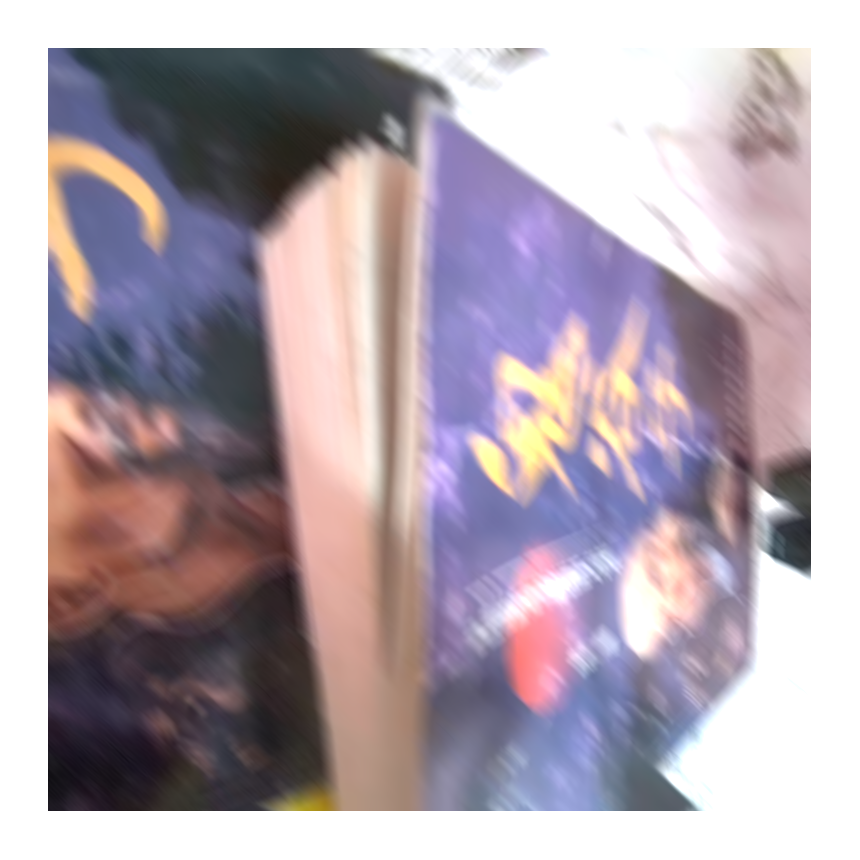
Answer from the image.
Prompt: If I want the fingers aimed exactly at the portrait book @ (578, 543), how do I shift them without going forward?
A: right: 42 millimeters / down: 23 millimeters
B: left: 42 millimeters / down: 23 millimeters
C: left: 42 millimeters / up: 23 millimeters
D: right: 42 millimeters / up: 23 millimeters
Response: D

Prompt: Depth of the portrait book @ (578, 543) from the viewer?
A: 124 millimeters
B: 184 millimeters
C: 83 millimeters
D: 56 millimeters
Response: A

